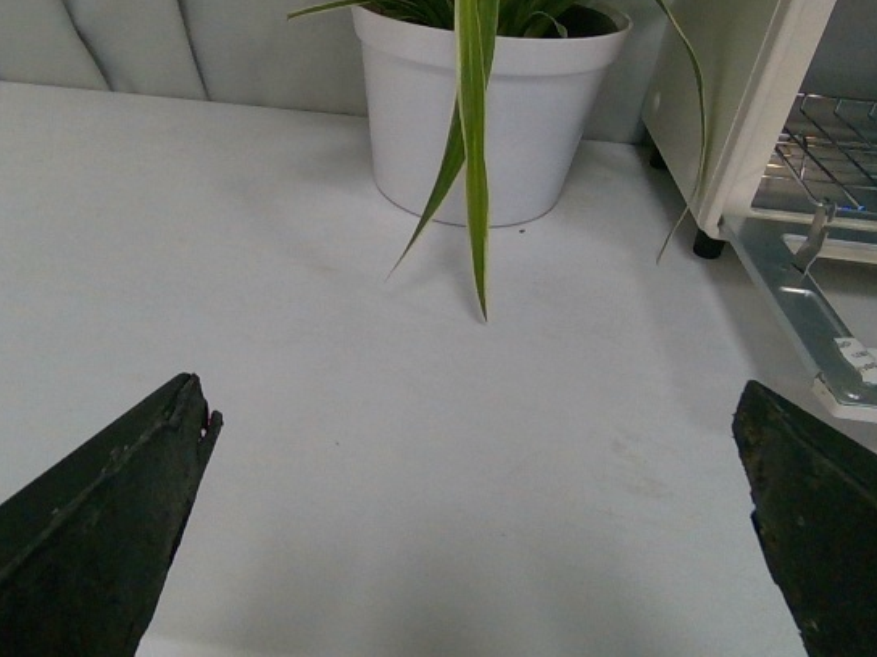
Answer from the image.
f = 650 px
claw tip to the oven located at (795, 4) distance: 0.31 m.
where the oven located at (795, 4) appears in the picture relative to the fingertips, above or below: Above.
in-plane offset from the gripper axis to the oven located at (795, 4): Right by 0.18 m, then up by 0.03 m.
